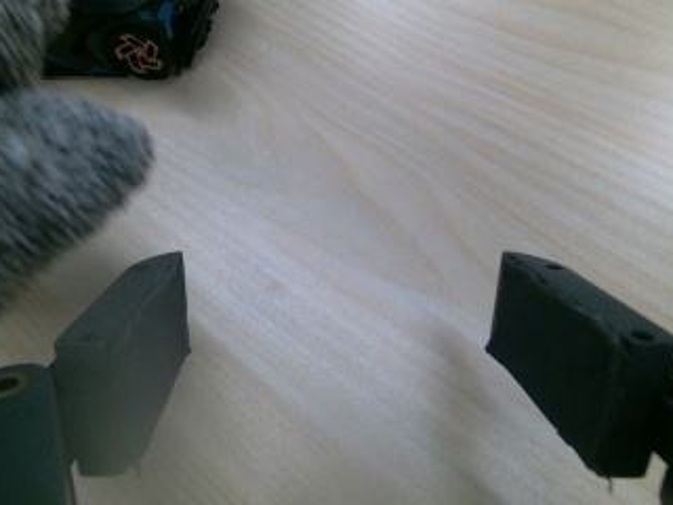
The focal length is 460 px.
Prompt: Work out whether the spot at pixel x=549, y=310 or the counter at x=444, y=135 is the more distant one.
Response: the counter at x=444, y=135

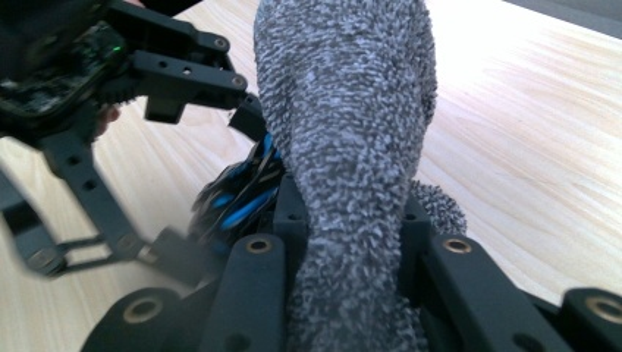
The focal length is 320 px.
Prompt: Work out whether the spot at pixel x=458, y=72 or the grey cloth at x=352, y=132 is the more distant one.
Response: the spot at pixel x=458, y=72

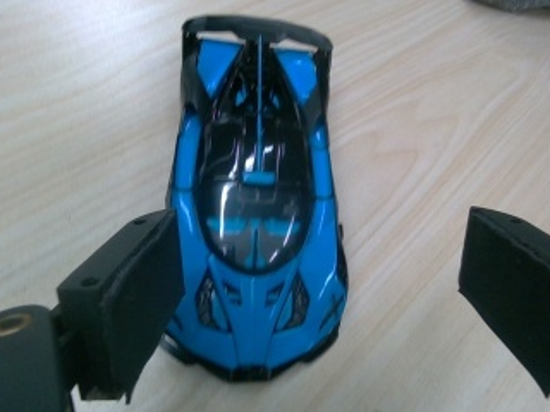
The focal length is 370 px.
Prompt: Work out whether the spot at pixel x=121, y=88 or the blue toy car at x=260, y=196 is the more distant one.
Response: the spot at pixel x=121, y=88

